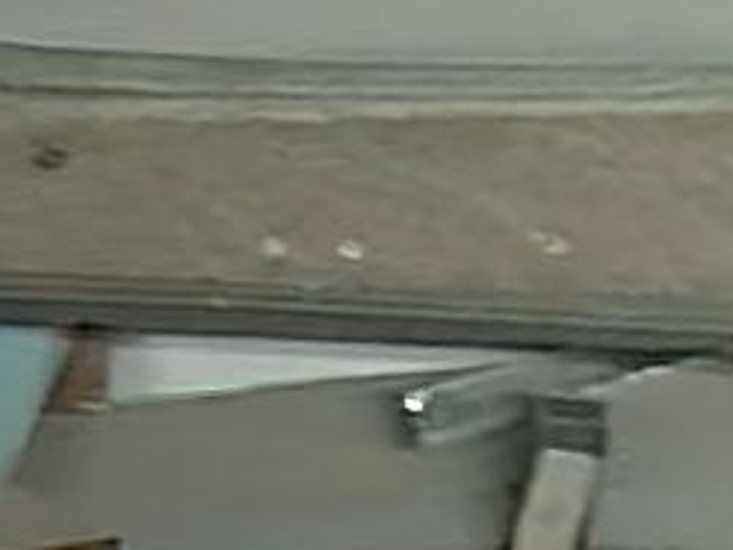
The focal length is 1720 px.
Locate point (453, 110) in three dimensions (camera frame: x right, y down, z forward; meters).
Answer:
(0.030, -0.057, 0.599)

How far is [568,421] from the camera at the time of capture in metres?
0.64

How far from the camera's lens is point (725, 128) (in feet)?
1.95

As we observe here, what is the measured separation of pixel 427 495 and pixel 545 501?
52mm

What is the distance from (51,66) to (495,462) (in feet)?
0.78

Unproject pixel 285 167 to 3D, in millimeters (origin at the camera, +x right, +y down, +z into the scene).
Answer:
(-27, -36, 580)

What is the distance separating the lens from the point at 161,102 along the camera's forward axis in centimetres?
59.7

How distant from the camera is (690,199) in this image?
571 millimetres

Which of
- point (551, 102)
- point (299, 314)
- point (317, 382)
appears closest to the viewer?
point (299, 314)

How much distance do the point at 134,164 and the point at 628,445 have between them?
24.7 centimetres

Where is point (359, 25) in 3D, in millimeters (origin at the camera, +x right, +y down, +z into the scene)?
(-3, -88, 603)

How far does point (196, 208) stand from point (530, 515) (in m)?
0.21

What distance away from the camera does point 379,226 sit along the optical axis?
0.56m

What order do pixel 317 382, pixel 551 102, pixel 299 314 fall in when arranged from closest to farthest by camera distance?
1. pixel 299 314
2. pixel 551 102
3. pixel 317 382

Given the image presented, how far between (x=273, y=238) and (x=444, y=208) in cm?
5.9

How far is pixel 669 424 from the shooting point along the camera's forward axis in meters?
0.70

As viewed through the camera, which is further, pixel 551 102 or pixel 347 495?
pixel 347 495

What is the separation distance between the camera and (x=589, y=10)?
60.3 centimetres

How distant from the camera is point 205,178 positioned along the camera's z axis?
1.888 ft

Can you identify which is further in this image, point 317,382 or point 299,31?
point 317,382

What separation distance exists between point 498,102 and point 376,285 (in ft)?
0.32

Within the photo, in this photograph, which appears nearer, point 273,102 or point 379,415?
point 273,102

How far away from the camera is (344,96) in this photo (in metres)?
0.60
